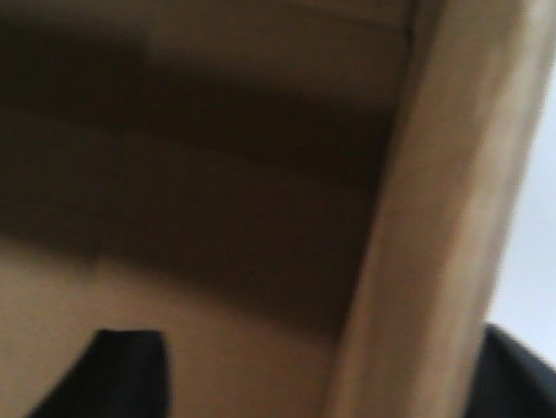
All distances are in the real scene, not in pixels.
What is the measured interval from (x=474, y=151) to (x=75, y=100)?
0.30 metres

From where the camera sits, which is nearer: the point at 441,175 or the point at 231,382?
the point at 441,175

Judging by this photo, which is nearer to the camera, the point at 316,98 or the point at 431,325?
the point at 431,325

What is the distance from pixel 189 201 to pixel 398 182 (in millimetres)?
191

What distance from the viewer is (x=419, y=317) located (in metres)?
0.07

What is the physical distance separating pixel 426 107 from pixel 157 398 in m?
0.07

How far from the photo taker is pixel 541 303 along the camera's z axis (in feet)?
1.04

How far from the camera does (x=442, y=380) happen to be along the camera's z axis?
0.07 m

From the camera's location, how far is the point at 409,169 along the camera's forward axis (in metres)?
0.12

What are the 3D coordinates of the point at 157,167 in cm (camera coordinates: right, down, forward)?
(-6.2, -2.1, 31.7)

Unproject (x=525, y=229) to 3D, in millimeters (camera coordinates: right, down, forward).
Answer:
(130, 11, 319)

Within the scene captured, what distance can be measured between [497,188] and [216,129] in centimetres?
25.8

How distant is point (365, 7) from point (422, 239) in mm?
198

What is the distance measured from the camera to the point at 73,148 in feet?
1.06

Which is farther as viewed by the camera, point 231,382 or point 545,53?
point 231,382

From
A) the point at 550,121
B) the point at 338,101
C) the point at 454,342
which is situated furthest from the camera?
the point at 550,121

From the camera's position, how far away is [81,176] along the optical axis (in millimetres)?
327

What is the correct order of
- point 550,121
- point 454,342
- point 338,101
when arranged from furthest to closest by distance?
1. point 550,121
2. point 338,101
3. point 454,342

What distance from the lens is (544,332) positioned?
0.32 m

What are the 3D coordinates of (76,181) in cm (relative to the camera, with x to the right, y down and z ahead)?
(-10.7, -1.5, 32.6)

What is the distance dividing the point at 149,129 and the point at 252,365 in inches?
5.25

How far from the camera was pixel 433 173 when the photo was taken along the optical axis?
8.2cm

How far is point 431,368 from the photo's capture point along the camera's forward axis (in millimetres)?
65
